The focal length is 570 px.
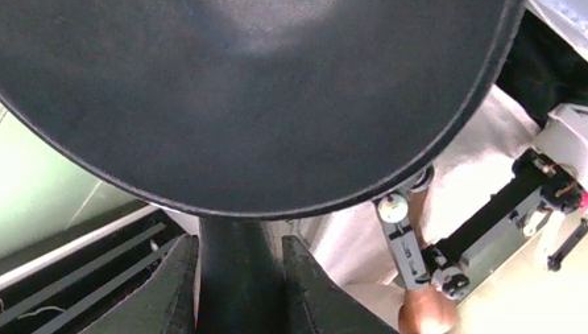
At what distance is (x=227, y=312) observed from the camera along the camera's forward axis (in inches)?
4.19

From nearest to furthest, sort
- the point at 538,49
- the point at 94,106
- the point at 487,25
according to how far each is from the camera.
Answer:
the point at 487,25, the point at 94,106, the point at 538,49

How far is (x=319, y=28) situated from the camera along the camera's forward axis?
0.103m

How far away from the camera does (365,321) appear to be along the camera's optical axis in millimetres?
86

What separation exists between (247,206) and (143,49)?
3.4 centimetres

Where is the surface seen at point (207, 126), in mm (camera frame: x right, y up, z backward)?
(-15, 7, -100)

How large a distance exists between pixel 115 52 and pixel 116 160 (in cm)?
2.0

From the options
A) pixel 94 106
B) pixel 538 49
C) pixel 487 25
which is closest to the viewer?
pixel 487 25

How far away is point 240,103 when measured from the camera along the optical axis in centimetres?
10.2

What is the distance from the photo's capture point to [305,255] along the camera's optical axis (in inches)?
4.64

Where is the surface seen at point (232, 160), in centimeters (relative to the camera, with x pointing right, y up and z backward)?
(-1.1, 0.1, -9.7)

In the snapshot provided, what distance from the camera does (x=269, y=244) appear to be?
116mm

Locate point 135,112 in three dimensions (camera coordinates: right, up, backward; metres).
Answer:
(-0.028, 0.009, -0.096)

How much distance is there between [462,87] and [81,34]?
2.45 inches

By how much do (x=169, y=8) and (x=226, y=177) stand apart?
0.112 ft

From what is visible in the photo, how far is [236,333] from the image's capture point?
0.337 ft

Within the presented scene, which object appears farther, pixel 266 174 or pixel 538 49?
pixel 538 49

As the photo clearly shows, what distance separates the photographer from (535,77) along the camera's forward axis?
0.808 metres

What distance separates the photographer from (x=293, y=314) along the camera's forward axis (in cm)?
8.7

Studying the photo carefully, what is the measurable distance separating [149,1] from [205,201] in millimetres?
39

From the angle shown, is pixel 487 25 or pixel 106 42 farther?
pixel 106 42

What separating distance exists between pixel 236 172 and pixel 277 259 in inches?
1.08

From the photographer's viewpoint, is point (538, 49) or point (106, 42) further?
point (538, 49)
